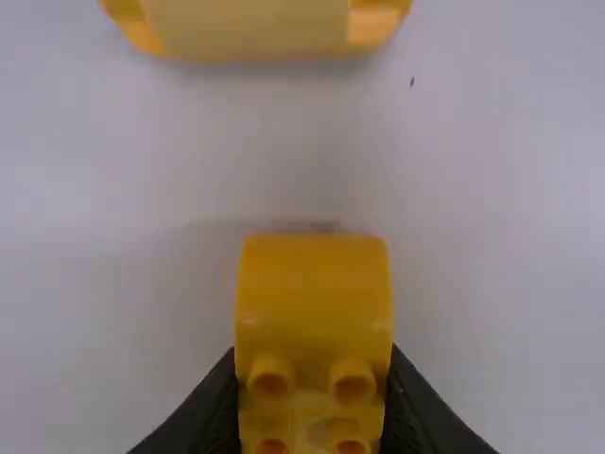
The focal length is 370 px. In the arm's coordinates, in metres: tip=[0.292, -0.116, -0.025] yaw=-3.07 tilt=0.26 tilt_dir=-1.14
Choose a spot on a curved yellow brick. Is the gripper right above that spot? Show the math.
Curved yellow brick: at (314, 284)
Where the gripper would land: (312, 364)
Error right in the picture ≈ 0.001 m
Error up in the picture ≈ 0.027 m
Picture right, in the arm's axes = (cos(yaw), sin(yaw)) = (cos(-3.07), sin(-3.07)) = (-0.997, -0.072)
Picture up, in the arm's axes = (-sin(yaw), cos(yaw)) = (0.072, -0.997)
Move = error right × picture right + error up × picture up = 0.001 × (-0.997, -0.072) + 0.027 × (0.072, -0.997) = (0.001, -0.027) m
Goal = tip + move = (0.292, -0.116) + (0.001, -0.027) = (0.293, -0.143) m
Distance to move = √(0.001² + (-0.027)²) = 0.027 m
Lined up (within 0.02 m)? 0.027 ≥ 0.02, so no
